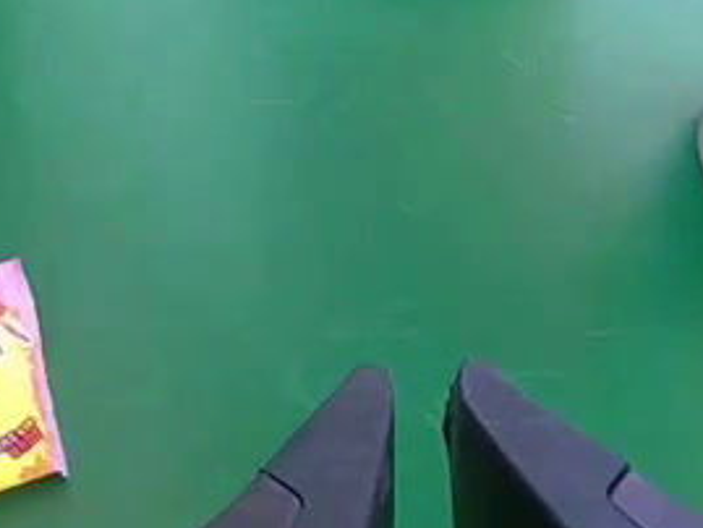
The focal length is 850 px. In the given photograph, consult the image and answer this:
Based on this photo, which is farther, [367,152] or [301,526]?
[367,152]

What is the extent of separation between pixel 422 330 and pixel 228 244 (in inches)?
2.96

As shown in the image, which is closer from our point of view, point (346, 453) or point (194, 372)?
point (346, 453)

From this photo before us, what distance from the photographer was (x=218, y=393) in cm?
27.5

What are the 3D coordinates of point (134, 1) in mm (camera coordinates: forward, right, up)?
(365, -94, 113)

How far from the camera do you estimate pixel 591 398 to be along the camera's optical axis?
0.946 feet

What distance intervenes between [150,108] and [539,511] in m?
0.292

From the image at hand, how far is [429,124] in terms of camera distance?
0.346m

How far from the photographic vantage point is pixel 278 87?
34.7cm

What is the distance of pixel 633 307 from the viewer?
309 millimetres

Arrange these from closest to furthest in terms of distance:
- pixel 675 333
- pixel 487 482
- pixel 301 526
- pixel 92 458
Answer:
pixel 301 526 < pixel 487 482 < pixel 92 458 < pixel 675 333

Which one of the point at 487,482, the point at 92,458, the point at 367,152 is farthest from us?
the point at 367,152

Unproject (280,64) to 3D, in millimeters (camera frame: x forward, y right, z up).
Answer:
(354, -30, 84)

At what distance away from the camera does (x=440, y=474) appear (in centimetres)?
26.9

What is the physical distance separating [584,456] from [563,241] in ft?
0.828

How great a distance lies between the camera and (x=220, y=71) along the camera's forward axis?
13.70 inches

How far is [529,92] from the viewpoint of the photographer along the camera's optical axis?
0.360 metres

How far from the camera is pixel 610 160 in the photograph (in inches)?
13.60

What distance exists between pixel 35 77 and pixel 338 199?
0.434 ft

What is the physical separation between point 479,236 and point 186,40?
0.149 metres

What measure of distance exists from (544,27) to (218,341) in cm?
21.2

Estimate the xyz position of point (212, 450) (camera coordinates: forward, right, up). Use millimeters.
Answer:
(265, -43, -58)

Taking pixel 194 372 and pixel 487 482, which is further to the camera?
pixel 194 372
